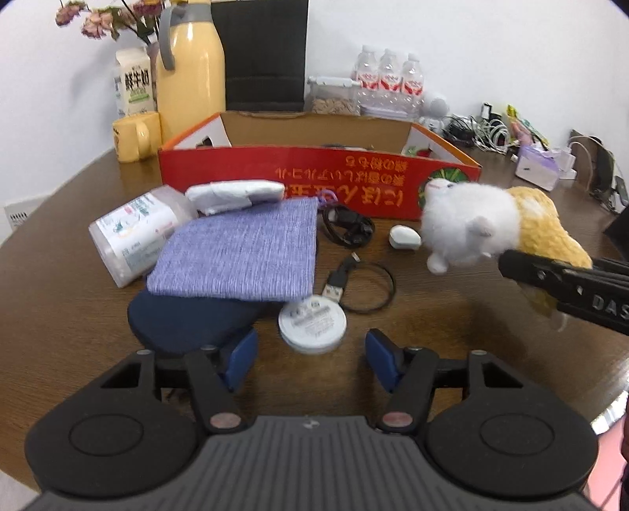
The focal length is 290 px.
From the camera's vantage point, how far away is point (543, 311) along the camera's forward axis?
0.480 feet

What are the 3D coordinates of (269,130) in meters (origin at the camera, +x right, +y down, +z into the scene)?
(-0.071, -0.218, 0.446)

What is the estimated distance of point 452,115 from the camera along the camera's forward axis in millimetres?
714

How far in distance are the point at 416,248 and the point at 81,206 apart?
1.384ft

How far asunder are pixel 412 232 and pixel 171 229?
20.5cm

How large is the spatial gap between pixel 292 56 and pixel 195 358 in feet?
2.154

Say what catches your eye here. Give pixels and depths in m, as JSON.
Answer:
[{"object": "white puck", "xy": [313, 328], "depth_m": 0.169}]

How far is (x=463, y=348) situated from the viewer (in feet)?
0.562

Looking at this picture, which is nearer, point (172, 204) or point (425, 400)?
point (425, 400)

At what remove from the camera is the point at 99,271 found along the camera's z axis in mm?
209

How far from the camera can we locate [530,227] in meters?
0.151

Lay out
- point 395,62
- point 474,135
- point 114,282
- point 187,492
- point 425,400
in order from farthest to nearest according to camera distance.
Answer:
1. point 474,135
2. point 395,62
3. point 114,282
4. point 425,400
5. point 187,492

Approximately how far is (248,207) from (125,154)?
0.412 m

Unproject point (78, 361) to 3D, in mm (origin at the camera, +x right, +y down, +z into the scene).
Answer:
(-154, 65, 140)

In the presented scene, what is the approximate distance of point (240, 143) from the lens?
0.456m

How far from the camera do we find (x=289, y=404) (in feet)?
0.458

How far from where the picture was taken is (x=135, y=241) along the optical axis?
185 millimetres

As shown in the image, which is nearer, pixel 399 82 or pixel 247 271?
pixel 247 271
